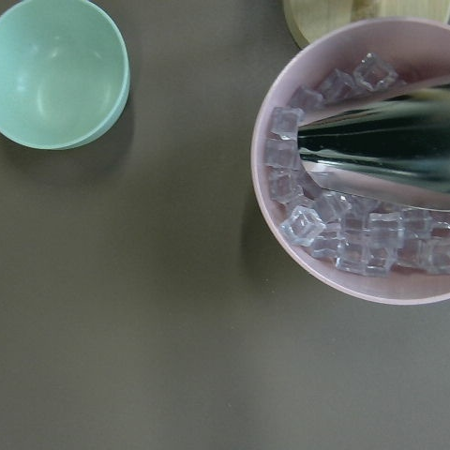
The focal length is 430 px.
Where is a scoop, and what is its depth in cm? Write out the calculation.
Pixel: (429, 144)
Edge pixels: (407, 86), (407, 204)
Apparent span = 204 - 86 = 118 px
Actual span ≈ 8.3 cm
Distance = focal length · actual span / apparent span = 430 · 8.3 / 118 = 30.2 cm
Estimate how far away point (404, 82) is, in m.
0.35
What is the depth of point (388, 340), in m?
0.39
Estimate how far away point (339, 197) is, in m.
0.34
